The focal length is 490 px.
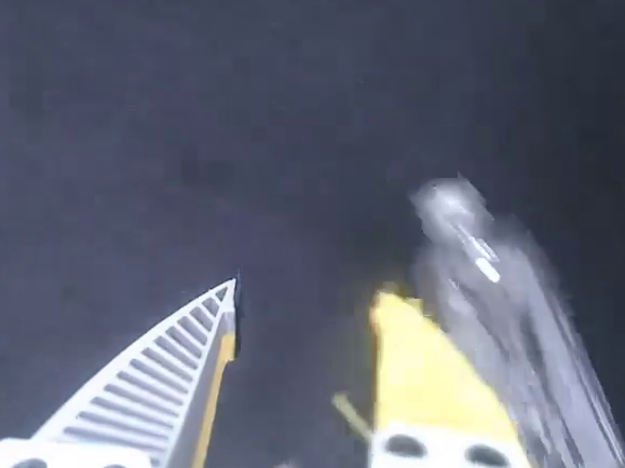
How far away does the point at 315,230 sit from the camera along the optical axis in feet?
0.606

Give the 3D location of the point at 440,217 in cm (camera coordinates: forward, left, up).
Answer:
(18.2, -4.7, 0.6)

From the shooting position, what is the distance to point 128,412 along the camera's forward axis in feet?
0.277

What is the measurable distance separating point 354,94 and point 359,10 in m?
0.028

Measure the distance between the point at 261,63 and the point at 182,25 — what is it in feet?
0.101

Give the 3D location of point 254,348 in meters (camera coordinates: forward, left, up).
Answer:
(0.194, 0.023, -0.045)

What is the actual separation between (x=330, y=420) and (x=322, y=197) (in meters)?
0.090

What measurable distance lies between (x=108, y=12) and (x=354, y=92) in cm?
9.2

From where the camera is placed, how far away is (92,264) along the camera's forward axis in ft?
0.616

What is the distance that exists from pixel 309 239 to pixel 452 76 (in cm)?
7.8

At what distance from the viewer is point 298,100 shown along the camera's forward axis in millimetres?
175

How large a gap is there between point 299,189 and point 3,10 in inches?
4.90

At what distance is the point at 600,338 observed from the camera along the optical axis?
19.3 cm

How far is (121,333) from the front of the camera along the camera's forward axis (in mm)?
193

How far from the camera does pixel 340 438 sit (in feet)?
0.662

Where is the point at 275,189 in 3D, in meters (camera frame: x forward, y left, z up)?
(0.182, 0.014, 0.017)

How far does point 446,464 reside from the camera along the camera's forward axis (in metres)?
0.074

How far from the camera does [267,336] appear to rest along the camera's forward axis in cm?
19.3
